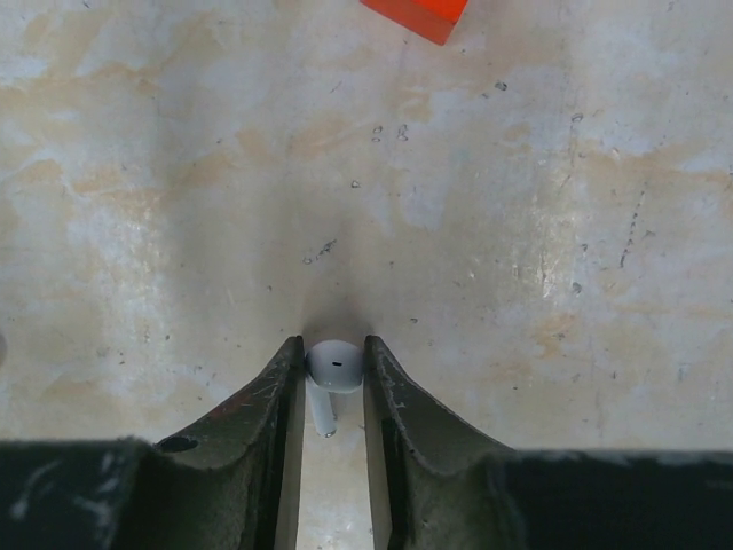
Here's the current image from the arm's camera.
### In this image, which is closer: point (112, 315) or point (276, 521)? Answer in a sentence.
Comparing point (112, 315) with point (276, 521), the nearer to the camera is point (276, 521).

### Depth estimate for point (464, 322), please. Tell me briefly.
Judging by eye, point (464, 322) is 15 centimeters from the camera.

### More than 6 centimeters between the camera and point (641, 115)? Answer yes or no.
Yes.

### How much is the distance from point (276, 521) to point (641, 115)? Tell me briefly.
Point (276, 521) and point (641, 115) are 13 centimeters apart.

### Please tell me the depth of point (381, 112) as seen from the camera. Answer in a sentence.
Seen from the camera, point (381, 112) lies at a depth of 14 centimeters.

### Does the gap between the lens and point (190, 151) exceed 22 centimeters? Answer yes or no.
No.

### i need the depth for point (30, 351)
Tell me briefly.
The distance from the camera to point (30, 351) is 16 centimeters.

